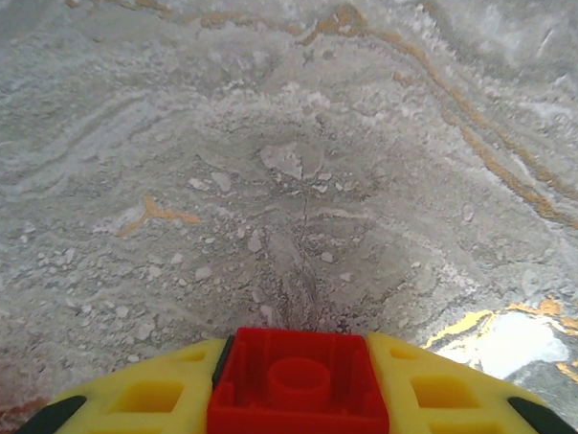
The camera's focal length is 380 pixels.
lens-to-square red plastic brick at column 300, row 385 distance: 0.075 m
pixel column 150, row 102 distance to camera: 0.090 m
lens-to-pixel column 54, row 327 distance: 0.100 m
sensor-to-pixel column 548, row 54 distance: 0.084 m
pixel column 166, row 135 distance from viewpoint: 0.091 m
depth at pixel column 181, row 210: 0.093 m
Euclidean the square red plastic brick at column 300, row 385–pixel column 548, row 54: 0.091 m
